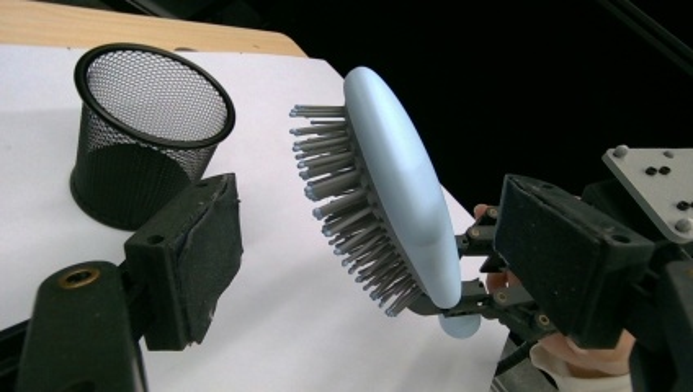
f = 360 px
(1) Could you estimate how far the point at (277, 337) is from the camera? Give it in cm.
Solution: 26.7
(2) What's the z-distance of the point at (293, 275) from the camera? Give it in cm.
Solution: 31.0
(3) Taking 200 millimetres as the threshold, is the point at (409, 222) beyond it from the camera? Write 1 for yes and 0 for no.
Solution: 0
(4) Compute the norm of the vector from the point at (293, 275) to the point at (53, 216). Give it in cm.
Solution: 17.6
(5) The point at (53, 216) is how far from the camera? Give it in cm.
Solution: 23.2
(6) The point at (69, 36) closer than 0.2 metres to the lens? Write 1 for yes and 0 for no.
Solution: 0
